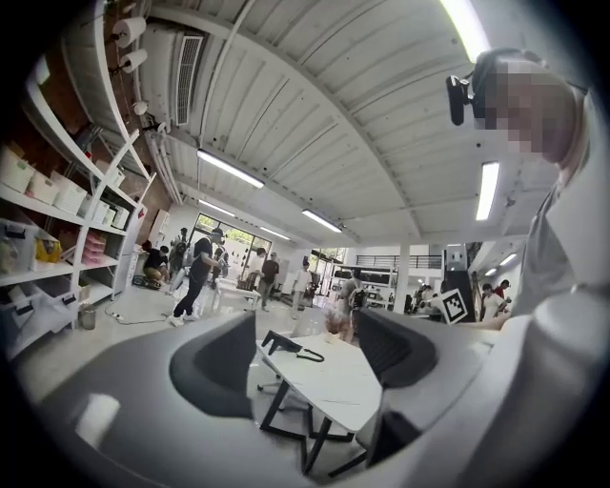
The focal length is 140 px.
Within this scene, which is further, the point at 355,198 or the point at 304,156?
the point at 355,198

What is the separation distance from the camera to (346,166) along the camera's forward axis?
6.597 ft

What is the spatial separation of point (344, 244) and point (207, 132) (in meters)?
4.28

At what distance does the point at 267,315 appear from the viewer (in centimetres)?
349.4

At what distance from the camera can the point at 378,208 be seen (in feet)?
9.21

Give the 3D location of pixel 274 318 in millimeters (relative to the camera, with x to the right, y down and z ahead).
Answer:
(-888, 1999, 3344)

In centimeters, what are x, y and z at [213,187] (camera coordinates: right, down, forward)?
(-266.9, -150.7, 347.8)

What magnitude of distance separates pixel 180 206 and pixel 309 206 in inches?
174.70

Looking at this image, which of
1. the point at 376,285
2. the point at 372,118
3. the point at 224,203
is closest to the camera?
the point at 372,118

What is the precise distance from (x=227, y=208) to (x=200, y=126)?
2826mm

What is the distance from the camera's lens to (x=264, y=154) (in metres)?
2.11

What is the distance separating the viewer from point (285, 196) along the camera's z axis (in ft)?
9.66

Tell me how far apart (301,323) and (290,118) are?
2399 mm

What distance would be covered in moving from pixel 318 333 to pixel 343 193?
7.848ft

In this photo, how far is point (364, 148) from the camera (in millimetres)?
1403

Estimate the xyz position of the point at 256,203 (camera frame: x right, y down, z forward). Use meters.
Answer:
(-1.503, -1.079, 3.949)

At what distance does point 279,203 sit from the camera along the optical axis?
12.071 ft

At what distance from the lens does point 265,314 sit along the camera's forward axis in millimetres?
3544

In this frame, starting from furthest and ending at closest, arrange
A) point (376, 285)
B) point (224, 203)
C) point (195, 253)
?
point (224, 203)
point (376, 285)
point (195, 253)

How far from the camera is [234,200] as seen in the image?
157.77 inches

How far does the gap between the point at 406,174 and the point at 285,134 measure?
1.82 metres

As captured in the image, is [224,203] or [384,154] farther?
[224,203]

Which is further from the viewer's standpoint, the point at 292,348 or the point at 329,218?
the point at 329,218
